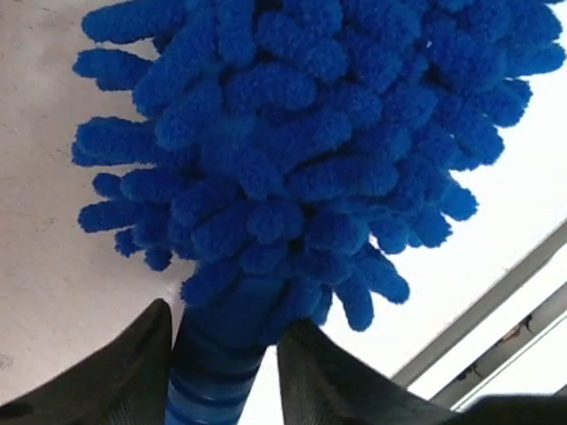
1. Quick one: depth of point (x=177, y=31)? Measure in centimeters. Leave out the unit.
10.4
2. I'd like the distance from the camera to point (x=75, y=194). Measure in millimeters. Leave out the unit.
147
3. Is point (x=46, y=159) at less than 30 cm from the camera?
Yes
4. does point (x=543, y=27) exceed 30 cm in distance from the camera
No
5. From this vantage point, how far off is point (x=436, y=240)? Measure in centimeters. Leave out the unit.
12.5
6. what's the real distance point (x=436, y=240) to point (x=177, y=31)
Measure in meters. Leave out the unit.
0.072
